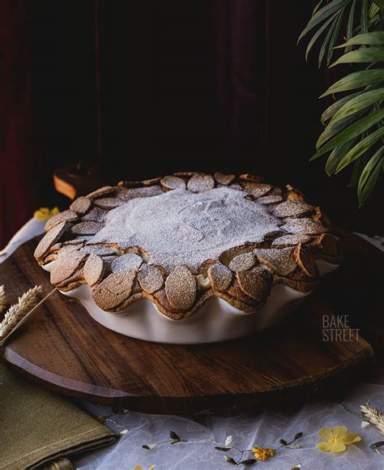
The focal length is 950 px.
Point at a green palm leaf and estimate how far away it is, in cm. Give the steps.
Pixel: (334, 36)
Endpoints: (327, 64), (343, 6)
Apparent size = sqrt((343 - 327)^2 + (64 - 6)^2) = 60 px
Real size ≈ 5.7 cm
Distance from the camera = focal length * real size / apparent size = 950 * 5.7 / 60 = 90.2 cm
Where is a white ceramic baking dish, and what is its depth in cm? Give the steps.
Pixel: (198, 322)
Endpoints: (65, 293), (337, 267)
Apparent size = sqrt((337 - 65)^2 + (293 - 267)^2) = 273 px
Real size ≈ 24.7 cm
Distance from the camera = focal length * real size / apparent size = 950 * 24.7 / 273 = 86.0 cm
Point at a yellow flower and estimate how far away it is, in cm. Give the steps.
Pixel: (336, 438)
Endpoints: (317, 445), (359, 436)
Apparent size = sqrt((359 - 317)^2 + (445 - 436)^2) = 43 px
Real size ≈ 3.6 cm
Distance from the camera = focal length * real size / apparent size = 950 * 3.6 / 43 = 79.5 cm
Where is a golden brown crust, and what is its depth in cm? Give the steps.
Pixel: (183, 284)
Endpoints: (35, 254), (339, 247)
Apparent size = sqrt((339 - 35)^2 + (254 - 247)^2) = 304 px
Real size ≈ 27.7 cm
Distance from the camera = focal length * real size / apparent size = 950 * 27.7 / 304 = 86.6 cm
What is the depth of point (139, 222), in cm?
94.0
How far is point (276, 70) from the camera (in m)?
1.187
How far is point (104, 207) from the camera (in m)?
1.005
